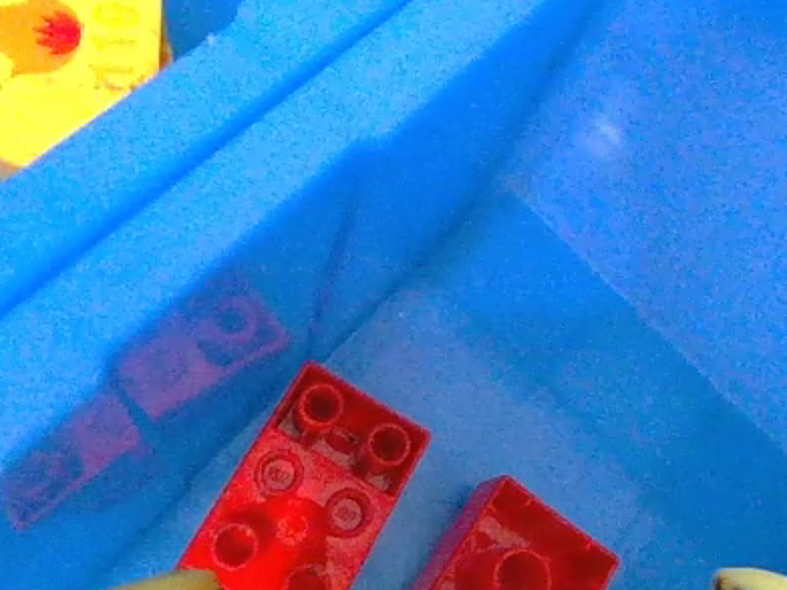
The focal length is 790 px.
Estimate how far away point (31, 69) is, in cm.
15.9
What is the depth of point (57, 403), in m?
0.072
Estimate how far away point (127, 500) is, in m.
0.131
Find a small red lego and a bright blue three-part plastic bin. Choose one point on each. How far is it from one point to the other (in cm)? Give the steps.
Small red lego: at (286, 538), depth ~ 15.9 cm
Bright blue three-part plastic bin: at (608, 145), depth ~ 17.0 cm
Gap in the image plane ~ 10.5 cm
Depth gap = 17.0 - 15.9 = 1.1 cm
Total distance = sqrt(gap in the image plane**2 + depth gap**2) = sqrt(10.5**2 + 1.1**2) = 10.6 cm
